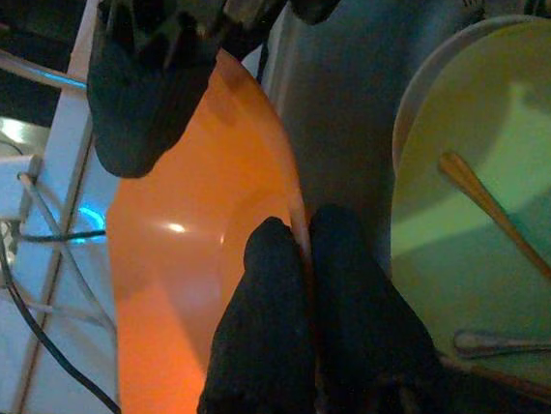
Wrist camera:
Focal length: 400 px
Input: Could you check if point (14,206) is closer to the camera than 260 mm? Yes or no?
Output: no
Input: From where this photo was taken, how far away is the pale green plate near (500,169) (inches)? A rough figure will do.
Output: about 11 in
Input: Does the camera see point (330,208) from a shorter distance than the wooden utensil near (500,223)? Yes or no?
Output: yes
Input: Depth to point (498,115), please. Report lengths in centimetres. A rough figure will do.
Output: about 27 cm
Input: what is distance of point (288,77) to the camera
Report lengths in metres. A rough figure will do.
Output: about 0.46 m
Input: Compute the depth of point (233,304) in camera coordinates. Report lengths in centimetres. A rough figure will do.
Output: about 7 cm
